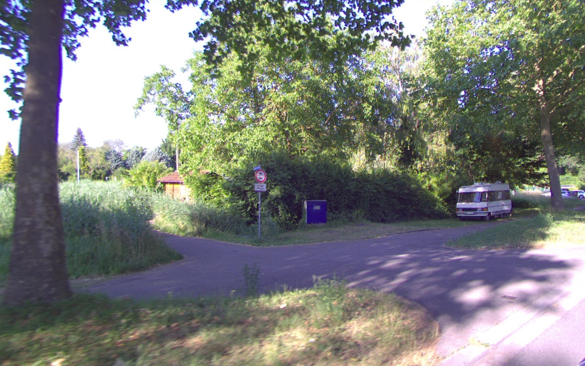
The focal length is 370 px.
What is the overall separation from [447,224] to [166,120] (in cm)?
1812

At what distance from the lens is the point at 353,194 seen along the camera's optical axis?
21.9m

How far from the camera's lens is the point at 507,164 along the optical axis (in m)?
34.9

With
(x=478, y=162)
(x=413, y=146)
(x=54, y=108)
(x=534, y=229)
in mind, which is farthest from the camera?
(x=478, y=162)

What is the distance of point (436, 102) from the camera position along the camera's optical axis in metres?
21.7

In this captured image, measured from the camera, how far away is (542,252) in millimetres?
8607

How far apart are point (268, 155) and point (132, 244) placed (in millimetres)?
8835

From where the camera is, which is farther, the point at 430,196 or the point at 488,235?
the point at 430,196

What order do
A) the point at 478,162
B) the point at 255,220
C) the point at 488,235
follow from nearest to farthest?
1. the point at 488,235
2. the point at 255,220
3. the point at 478,162

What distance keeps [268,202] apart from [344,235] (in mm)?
4229

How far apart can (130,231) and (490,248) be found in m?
11.0

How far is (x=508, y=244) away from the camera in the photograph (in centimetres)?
1059

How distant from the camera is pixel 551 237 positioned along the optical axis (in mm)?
10145

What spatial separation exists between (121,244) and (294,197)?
9.09 meters

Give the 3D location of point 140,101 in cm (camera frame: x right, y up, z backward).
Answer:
(-934, 482, -2268)

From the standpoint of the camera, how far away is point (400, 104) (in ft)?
83.8

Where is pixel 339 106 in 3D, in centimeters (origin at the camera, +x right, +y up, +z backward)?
(307, 481, -2412)

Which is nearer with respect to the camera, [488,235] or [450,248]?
[450,248]

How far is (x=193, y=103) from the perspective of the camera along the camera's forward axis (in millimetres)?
23496

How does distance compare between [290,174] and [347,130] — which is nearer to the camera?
[290,174]

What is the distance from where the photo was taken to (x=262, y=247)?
1419cm

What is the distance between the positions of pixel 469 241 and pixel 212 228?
1170 cm

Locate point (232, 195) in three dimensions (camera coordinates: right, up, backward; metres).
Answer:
(-3.15, -0.61, -19.61)
